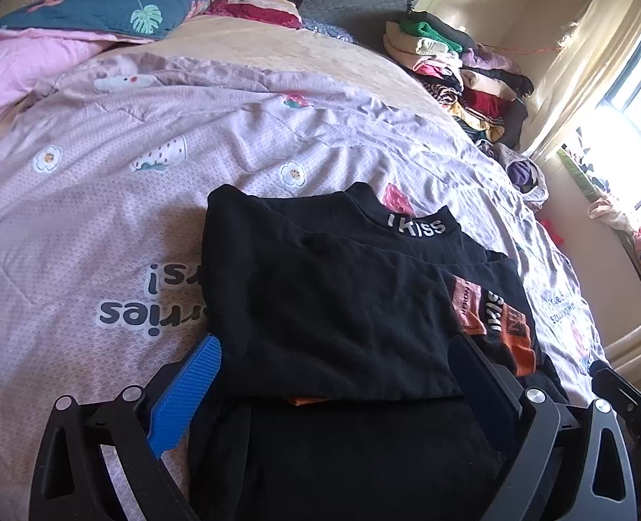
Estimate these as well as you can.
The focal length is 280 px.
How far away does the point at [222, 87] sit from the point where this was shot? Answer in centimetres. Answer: 35.0
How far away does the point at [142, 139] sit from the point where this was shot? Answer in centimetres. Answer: 24.2
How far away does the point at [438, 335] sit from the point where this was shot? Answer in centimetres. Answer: 21.4
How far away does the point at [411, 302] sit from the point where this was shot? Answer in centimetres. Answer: 22.3
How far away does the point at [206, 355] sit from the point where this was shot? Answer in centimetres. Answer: 10.1
